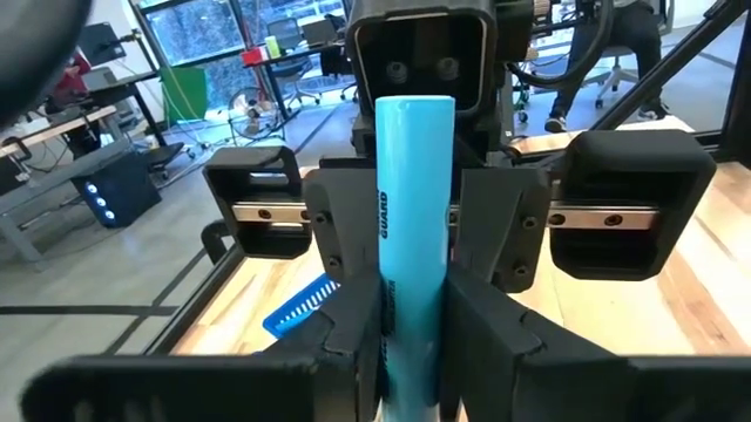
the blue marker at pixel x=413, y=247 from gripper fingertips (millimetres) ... 25
